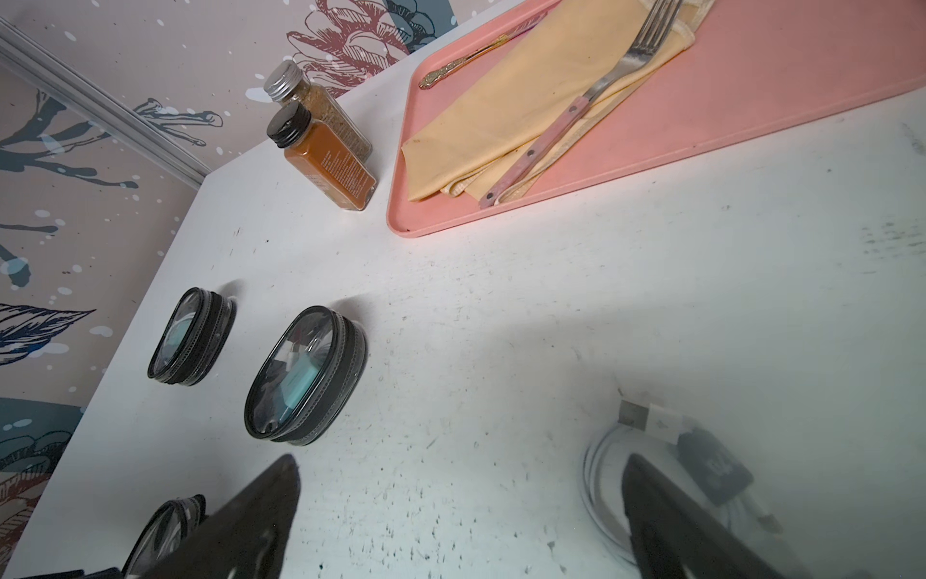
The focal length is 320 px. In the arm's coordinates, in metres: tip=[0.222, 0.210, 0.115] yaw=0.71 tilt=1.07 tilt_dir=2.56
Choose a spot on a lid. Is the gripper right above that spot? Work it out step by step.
Lid: pixel (291, 121)
Going straight down, the gripper lands at: (549, 484)
Error right in the image: about -0.168 m
Error up in the image: about 0.260 m
Image right, in the arm's axes = (cos(yaw), sin(yaw)) = (cos(0.71), sin(0.71)) = (0.758, 0.652)
Image up, in the arm's axes = (-sin(yaw), cos(yaw)) = (-0.652, 0.758)
Move = error right * image right + error up * image up = -0.168 * (0.758, 0.652) + 0.260 * (-0.652, 0.758) = (-0.297, 0.088) m
Target = tip + move = (0.222, 0.210) + (-0.297, 0.088) = (-0.075, 0.298) m
Length of the move = sqrt((-0.297)^2 + 0.088^2) = 0.310 m
Lined up (within 0.02 m)? 0.310 >= 0.02, so no
